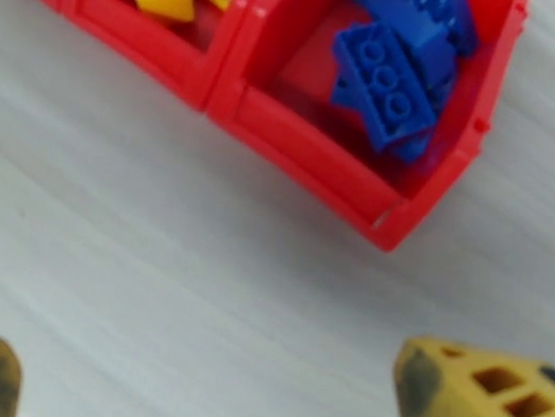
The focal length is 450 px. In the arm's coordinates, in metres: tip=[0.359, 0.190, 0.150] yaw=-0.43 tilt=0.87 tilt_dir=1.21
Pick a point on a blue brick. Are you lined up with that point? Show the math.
Blue brick: pixel (387, 93)
Going straight down, the gripper lands at: (238, 343)
Offset right in the image ~ 0.082 m
Offset up in the image ~ 0.119 m
Image right, in the arm's axes = (cos(yaw), sin(yaw)) = (cos(-0.43), sin(-0.43)) = (0.909, -0.417)
Image up, in the arm's axes = (-sin(yaw), cos(yaw)) = (0.417, 0.909)
Move = offset right * image right + offset up * image up = 0.082 * (0.909, -0.417) + 0.119 * (0.417, 0.909) = (0.124, 0.074) m
Goal = tip + move = (0.359, 0.190) + (0.124, 0.074) = (0.483, 0.264) m
Distance to move = sqrt(0.124**2 + 0.074**2) = 0.144 m
Lined up (within 0.02 m)? 0.144 >= 0.02, so no
